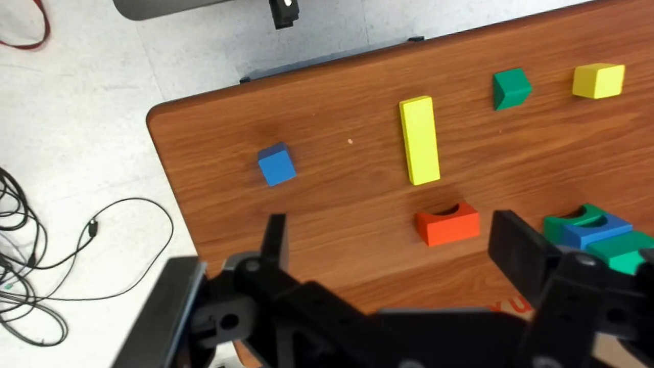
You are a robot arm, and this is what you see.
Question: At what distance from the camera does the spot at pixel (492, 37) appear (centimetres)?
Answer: 37.6

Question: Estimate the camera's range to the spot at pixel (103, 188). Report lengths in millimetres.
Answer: 1141

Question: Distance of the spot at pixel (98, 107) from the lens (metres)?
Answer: 1.059

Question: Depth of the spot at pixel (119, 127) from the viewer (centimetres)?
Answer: 108.8

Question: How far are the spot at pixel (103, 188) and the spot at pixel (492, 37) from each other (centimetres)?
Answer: 115.2

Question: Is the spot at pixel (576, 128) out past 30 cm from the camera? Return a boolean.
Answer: true

